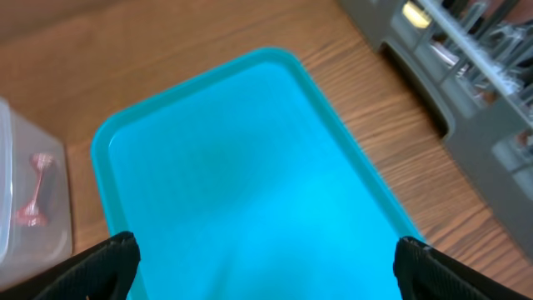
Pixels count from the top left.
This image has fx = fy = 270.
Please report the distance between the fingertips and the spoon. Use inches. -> About 11.1 inches.
